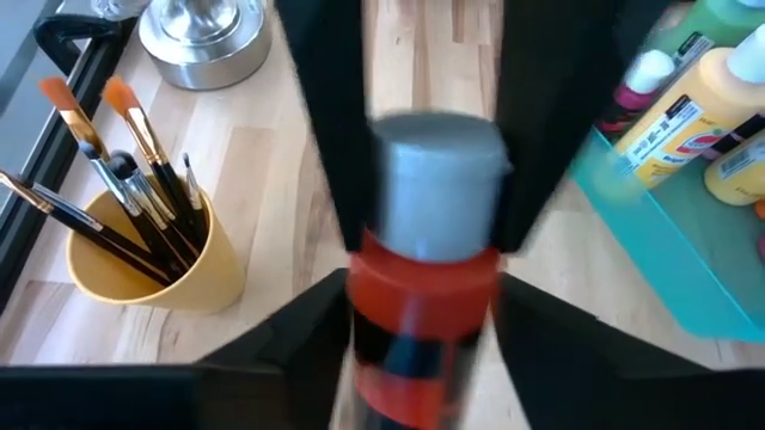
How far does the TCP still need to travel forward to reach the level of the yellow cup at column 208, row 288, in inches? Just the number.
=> 5
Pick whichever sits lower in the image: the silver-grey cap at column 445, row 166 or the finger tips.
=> The finger tips
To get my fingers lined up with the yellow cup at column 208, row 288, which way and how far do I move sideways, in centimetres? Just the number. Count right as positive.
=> -12
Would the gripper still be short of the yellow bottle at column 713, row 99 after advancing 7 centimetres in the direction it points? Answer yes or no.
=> Yes
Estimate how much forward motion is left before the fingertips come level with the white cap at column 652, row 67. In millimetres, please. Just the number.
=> 222
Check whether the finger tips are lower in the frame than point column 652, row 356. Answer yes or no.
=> No
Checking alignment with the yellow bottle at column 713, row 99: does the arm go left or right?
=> right
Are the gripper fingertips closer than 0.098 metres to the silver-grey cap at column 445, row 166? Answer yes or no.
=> Yes
